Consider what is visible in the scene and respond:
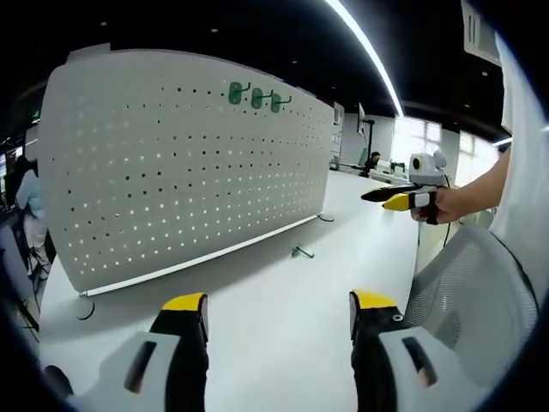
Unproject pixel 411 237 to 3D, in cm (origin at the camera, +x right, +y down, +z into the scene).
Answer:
(46.5, 9.5, 50.0)

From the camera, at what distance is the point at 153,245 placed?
247mm

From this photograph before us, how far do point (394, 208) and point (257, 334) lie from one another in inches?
10.74

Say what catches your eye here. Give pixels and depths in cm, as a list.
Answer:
- white tabletop (282,318): 22.8 cm
- upright white perforated metal pegboard (184,163): 25.2 cm

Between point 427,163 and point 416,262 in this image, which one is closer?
point 427,163

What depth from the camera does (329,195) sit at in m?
0.92

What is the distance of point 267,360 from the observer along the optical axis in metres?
0.16

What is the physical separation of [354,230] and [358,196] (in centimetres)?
52.3

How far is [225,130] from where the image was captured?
28.4cm

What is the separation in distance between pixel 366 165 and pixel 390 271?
7.022 ft

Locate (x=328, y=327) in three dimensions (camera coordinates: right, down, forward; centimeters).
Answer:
(7.2, 16.7, 21.2)

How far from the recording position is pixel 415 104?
3.13m

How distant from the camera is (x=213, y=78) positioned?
0.23 meters

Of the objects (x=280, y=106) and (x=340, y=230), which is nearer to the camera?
(x=280, y=106)

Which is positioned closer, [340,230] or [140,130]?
[140,130]

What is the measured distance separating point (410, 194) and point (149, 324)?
445mm

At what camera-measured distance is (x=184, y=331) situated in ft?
0.20

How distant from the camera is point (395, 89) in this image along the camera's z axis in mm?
2684
